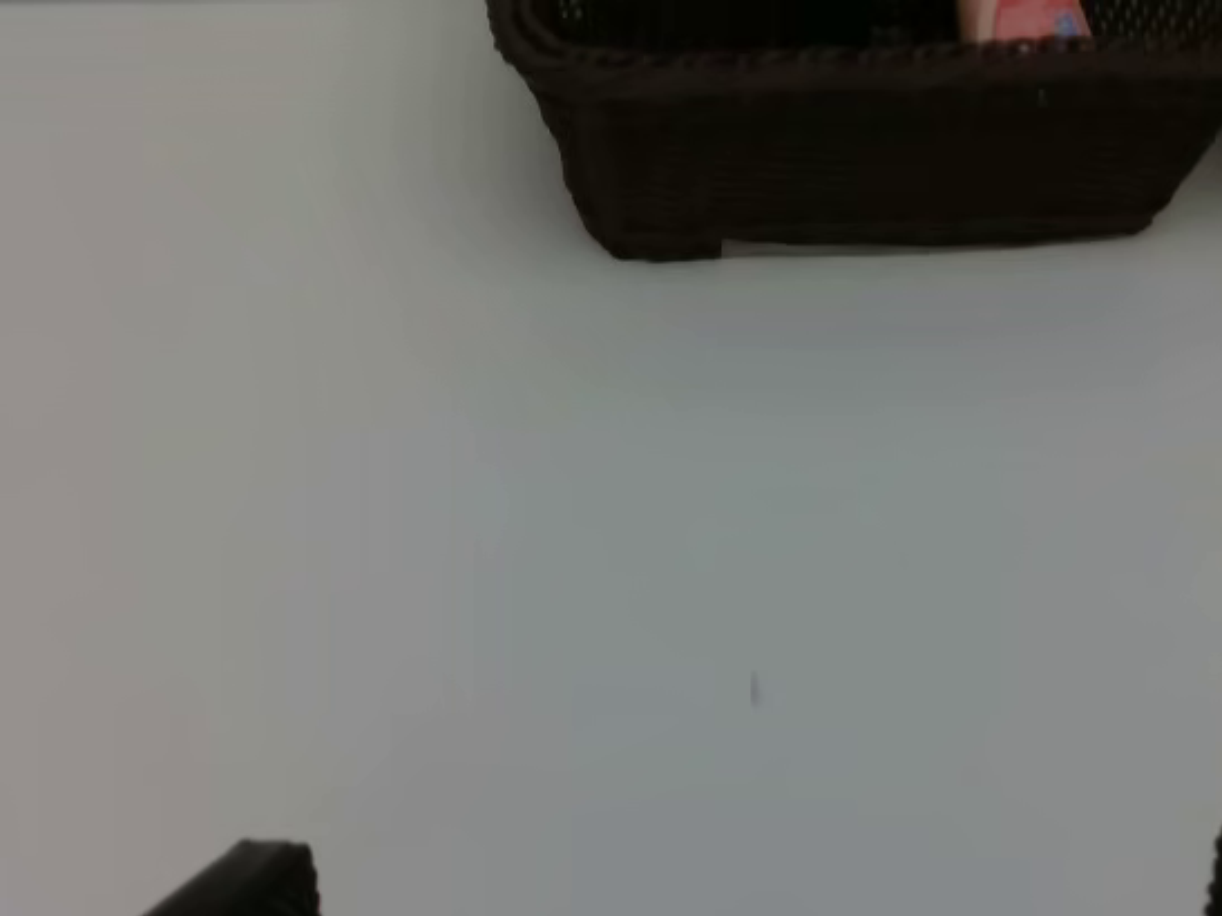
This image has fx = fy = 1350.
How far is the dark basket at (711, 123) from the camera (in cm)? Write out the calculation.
Actual size ≈ 24.2 cm
Opposite edges: (552, 129), (1218, 129)
Size in the image = 1218 - 552 = 666 px
Distance from the camera = focal length · actual size / size in the image = 1350 · 24.2 / 666 = 49.1 cm
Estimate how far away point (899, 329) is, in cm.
52.2
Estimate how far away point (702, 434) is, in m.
0.484
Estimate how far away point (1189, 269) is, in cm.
55.3
